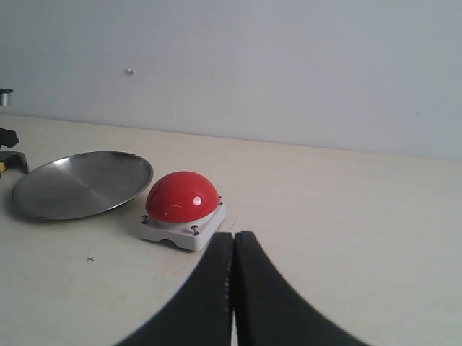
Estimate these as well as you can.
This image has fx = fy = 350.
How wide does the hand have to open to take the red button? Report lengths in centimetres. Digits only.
8.5

